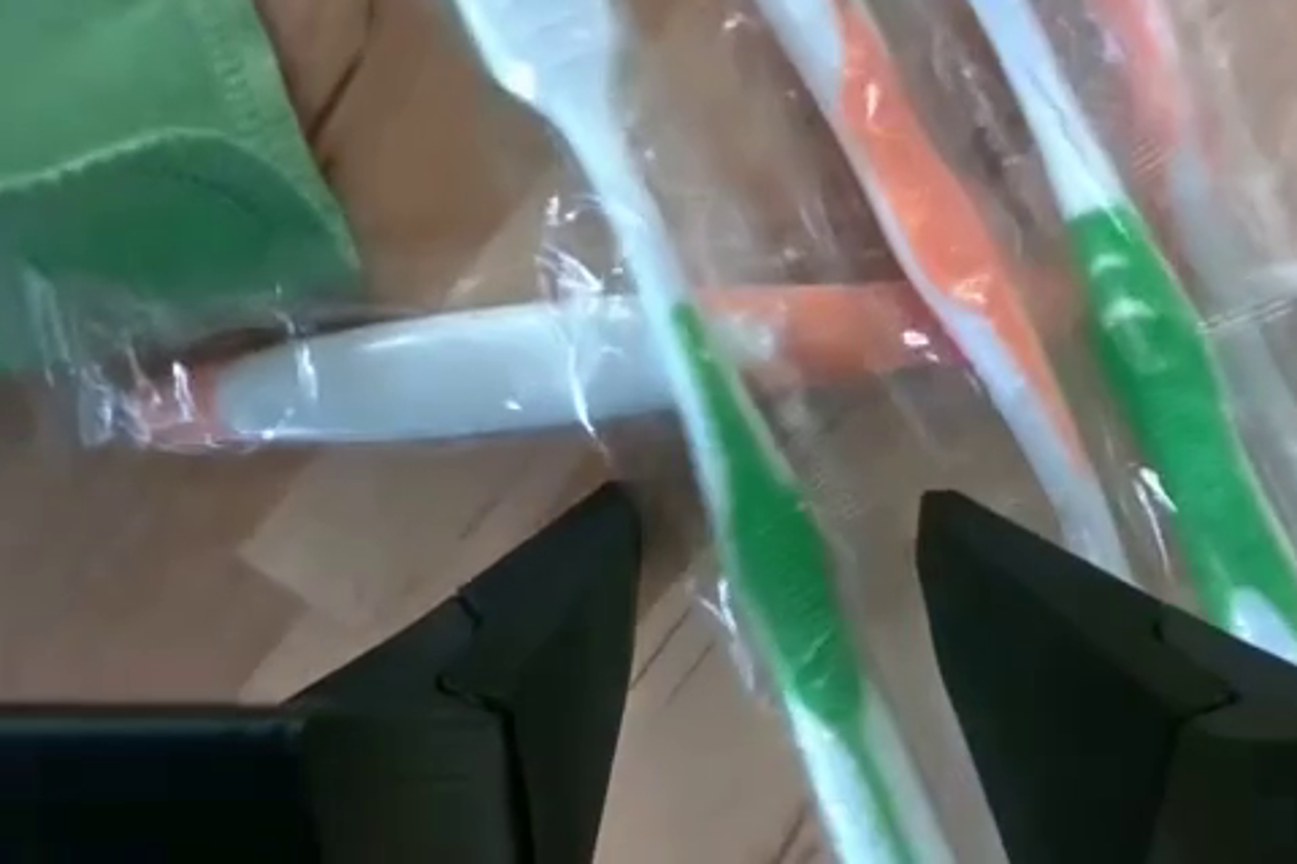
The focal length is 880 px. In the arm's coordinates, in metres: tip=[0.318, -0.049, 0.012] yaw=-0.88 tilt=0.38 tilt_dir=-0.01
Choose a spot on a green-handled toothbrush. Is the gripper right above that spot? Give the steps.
Green-handled toothbrush: pixel (754, 499)
Spot straight below the gripper: (774, 537)
Error right in the picture ≈ -0.008 m
Error up in the picture ≈ 0.008 m
Picture right, in the arm's axes = (cos(yaw), sin(yaw)) = (cos(-0.88), sin(-0.88)) = (0.637, -0.771)
Picture up, in the arm's axes = (-sin(yaw), cos(yaw)) = (0.771, 0.637)
Move = error right × picture right + error up × picture up = -0.008 × (0.637, -0.771) + 0.008 × (0.771, 0.637) = (0.001, 0.011) m
New position = tip + move = (0.318, -0.049) + (0.001, 0.011) = (0.319, -0.038) m
Distance to move = √(0.001² + 0.011²) = 0.011 m
Lined up (within 0.02 m)? 0.011 < 0.02, so yes
